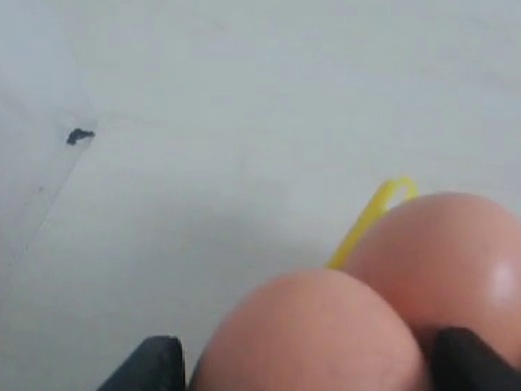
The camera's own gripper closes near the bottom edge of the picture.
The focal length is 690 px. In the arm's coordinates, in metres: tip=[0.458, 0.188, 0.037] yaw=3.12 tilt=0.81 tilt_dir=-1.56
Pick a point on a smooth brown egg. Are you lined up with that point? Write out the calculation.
Smooth brown egg: at (308, 374)
Spot straight below the gripper: (307, 385)
Gap right in the picture ≈ 0.000 m
Gap up in the picture ≈ -0.003 m
Picture right, in the arm's axes = (cos(yaw), sin(yaw)) = (cos(3.12), sin(3.12)) = (-1.000, 0.022)
Picture up, in the arm's axes = (-sin(yaw), cos(yaw)) = (-0.022, -1.000)
Move = gap right × picture right + gap up × picture up = 0.000 × (-1.000, 0.022) + (-0.003) × (-0.022, -1.000) = (0.000, 0.003) m
New position = tip + move = (0.458, 0.188) + (0.000, 0.003) = (0.458, 0.191) m
Length of the move = √(0.000² + 0.003²) = 0.003 m
Lined up (within 0.02 m)? 0.003 < 0.02, so yes
